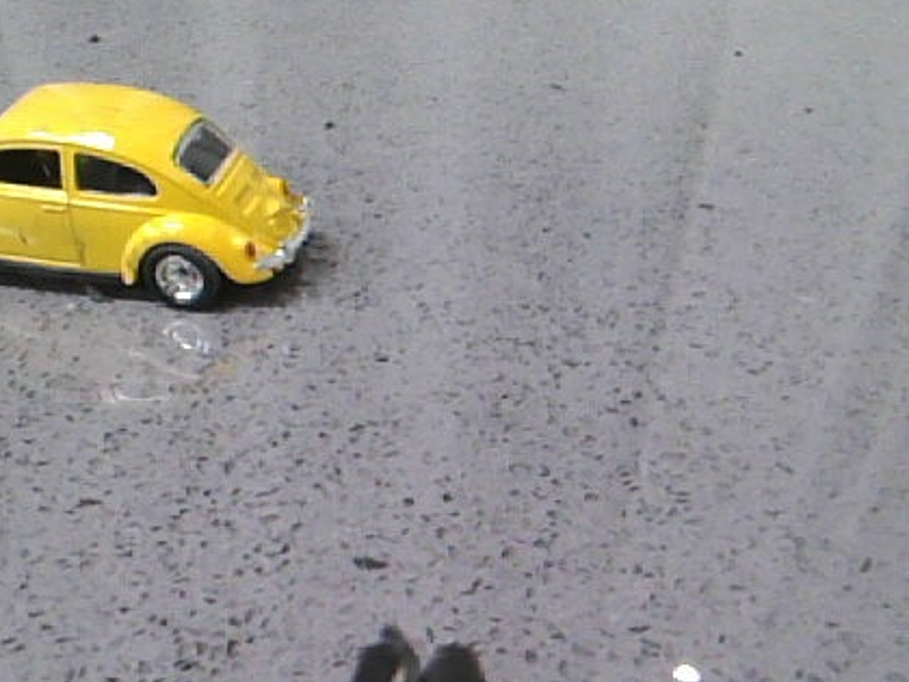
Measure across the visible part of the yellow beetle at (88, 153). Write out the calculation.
Real span ≈ 4.6 cm
Edges: (75, 270), (96, 85)
Span in the image = √((96 - 75)² + (270 - 85)²) = 186 px
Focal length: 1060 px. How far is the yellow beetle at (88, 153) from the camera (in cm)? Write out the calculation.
Distance from the camera = focal length · real span / span in the image = 1060 · 4.6 / 186 = 26.2 cm
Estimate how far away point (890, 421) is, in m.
0.234
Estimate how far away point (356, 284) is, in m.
0.271
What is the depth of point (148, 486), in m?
0.207
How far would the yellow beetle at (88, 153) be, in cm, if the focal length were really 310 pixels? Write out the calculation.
Distance from the camera = focal length · real span / span in the image = 310 · 4.6 / 186 = 7.7 cm
